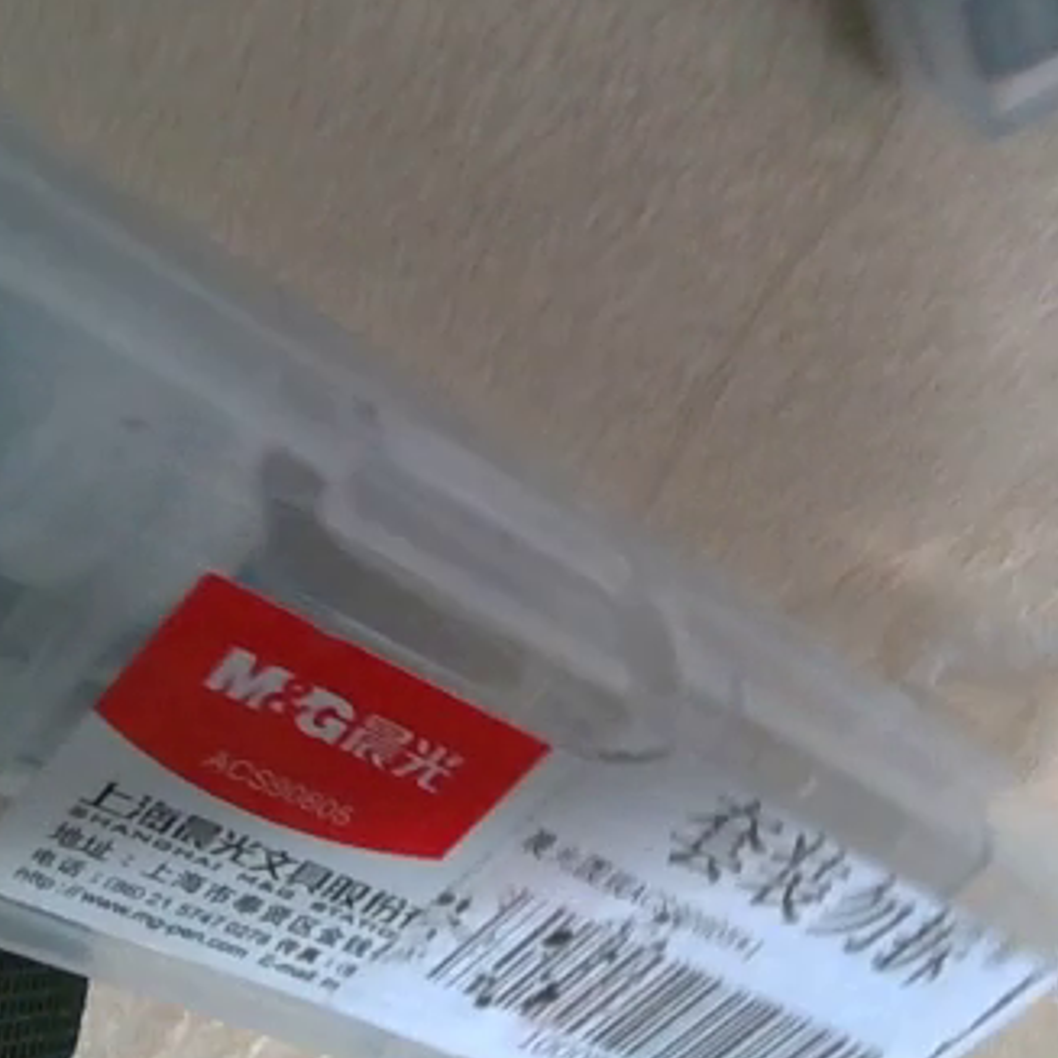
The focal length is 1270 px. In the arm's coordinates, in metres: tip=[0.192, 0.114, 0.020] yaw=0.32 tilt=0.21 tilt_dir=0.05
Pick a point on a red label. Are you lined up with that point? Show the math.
Red label: pixel (296, 726)
Where the gripper would land: (591, 936)
Error right in the image ≈ -0.018 m
Error up in the image ≈ 0.029 m
Image right, in the arm's axes = (cos(yaw), sin(yaw)) = (cos(0.32), sin(0.32)) = (0.949, 0.315)
Image up, in the arm's axes = (-sin(yaw), cos(yaw)) = (-0.315, 0.949)
Move = error right × image right + error up × image up = -0.018 × (0.949, 0.315) + 0.029 × (-0.315, 0.949) = (-0.026, 0.022) m
Goal = tip + move = (0.192, 0.114) + (-0.026, 0.022) = (0.166, 0.136) m
Length of the move = √((-0.026)² + 0.022²) = 0.034 m
Lined up (within 0.02 m)? 0.034 ≥ 0.02, so no
